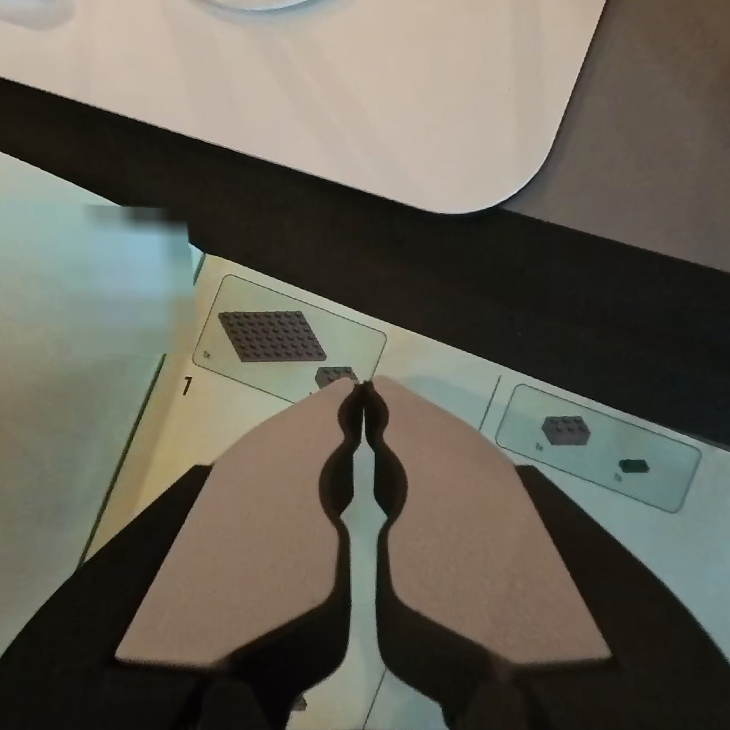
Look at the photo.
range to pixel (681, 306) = 15.4 centimetres
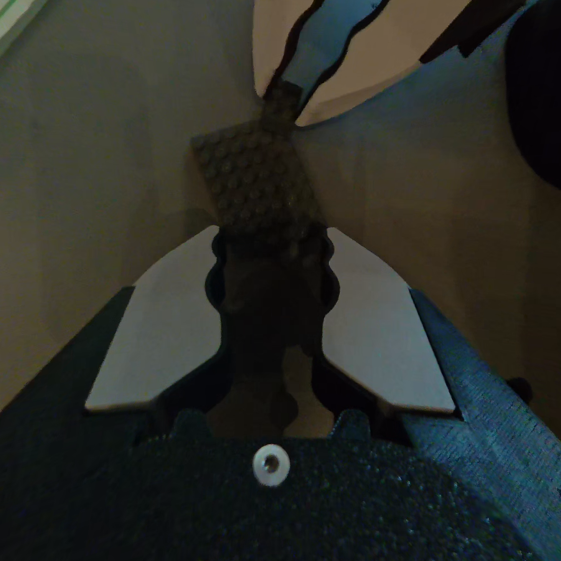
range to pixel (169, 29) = 14.6 centimetres
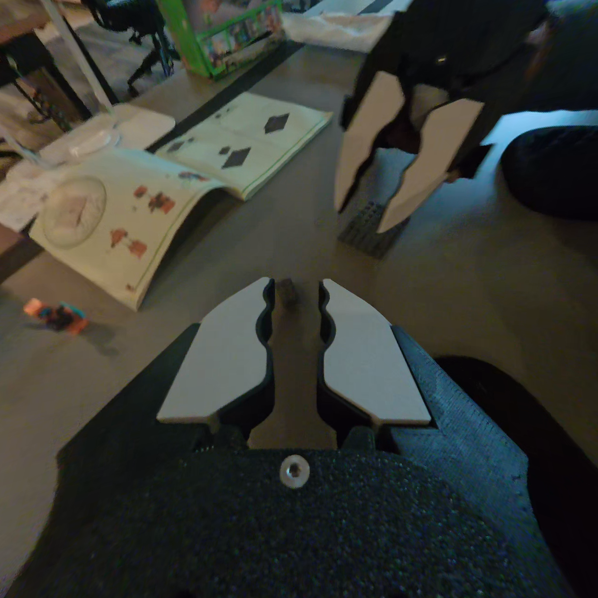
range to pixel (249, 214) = 29.0 centimetres
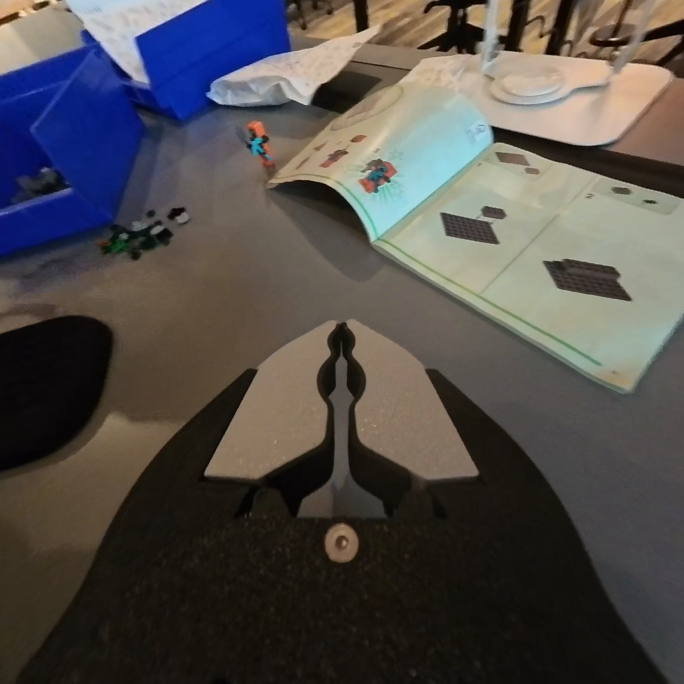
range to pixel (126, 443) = 20.5 centimetres
